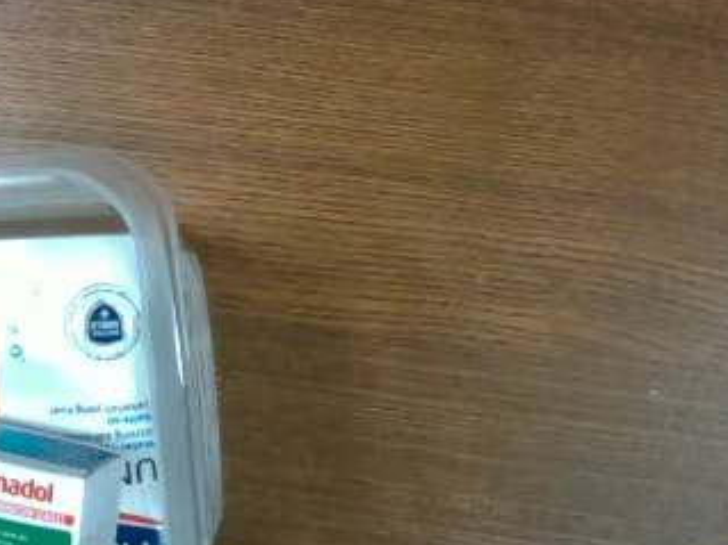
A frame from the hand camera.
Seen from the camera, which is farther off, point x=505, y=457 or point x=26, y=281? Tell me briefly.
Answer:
Point x=505, y=457, it's more distant.
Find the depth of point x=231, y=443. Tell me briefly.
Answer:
Close to 10.0 inches.
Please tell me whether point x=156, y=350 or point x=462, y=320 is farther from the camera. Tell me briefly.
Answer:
Point x=462, y=320, it's more distant.
